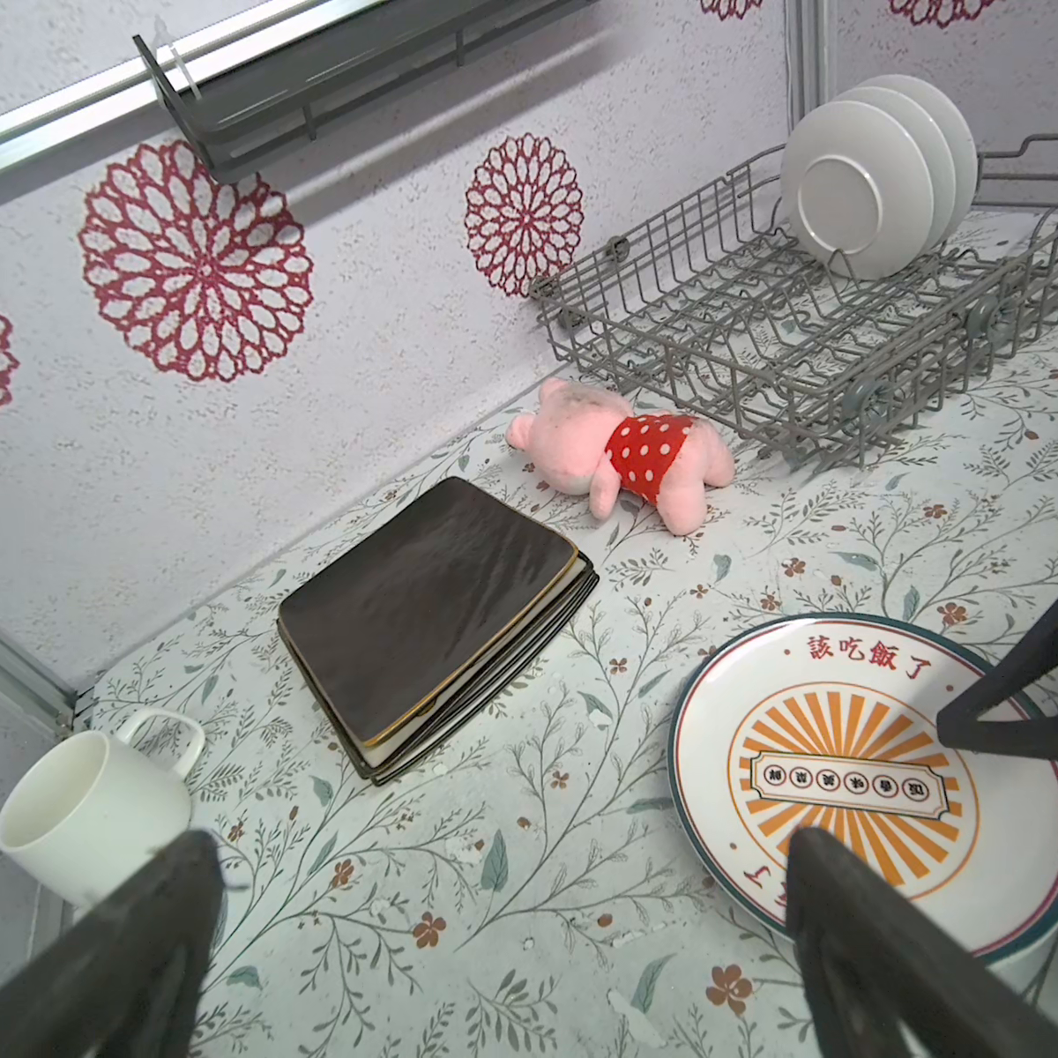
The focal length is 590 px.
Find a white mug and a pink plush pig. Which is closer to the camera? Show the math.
White mug: pixel (99, 806), depth ≈ 39.2 cm
Pink plush pig: pixel (592, 446), depth ≈ 52.2 cm
Comparison: 39.2 < 52.2
Closer to the camera: white mug
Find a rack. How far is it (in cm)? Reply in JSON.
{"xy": [704, 314], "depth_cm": 74.0}
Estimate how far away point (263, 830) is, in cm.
43.0
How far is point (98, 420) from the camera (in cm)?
59.9
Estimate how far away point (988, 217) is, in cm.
67.3
